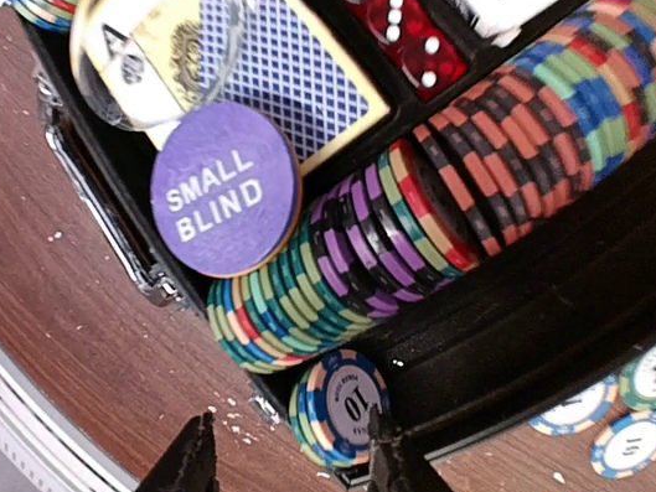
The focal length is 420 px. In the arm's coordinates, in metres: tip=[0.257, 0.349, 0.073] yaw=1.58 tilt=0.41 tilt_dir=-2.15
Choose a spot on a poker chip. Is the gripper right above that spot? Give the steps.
Poker chip: pixel (584, 408)
Where the gripper would land: (330, 361)
Error right in the picture ≈ 0.101 m
Error up in the picture ≈ -0.031 m
Picture right, in the arm's axes = (cos(yaw), sin(yaw)) = (cos(1.58), sin(1.58)) = (-0.009, 1.000)
Picture up, in the arm's axes = (-sin(yaw), cos(yaw)) = (-1.000, -0.009)
Move = error right × picture right + error up × picture up = 0.101 × (-0.009, 1.000) + (-0.031) × (-1.000, -0.009) = (0.030, 0.101) m
Goal = tip + move = (0.257, 0.349) + (0.030, 0.101) = (0.287, 0.450) m
Distance to move = √(0.030² + 0.101²) = 0.105 m
Lined up (within 0.02 m)? 0.105 ≥ 0.02, so no
